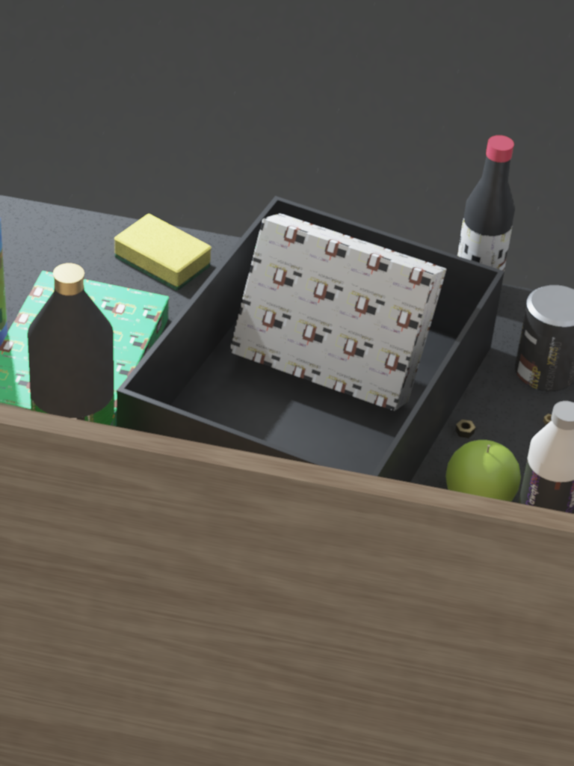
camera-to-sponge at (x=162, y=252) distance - 2.28 meters
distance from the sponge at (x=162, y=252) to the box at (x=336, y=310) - 0.30 meters
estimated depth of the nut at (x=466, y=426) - 2.12 meters
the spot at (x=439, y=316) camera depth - 2.23 meters
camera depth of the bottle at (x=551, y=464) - 1.90 meters
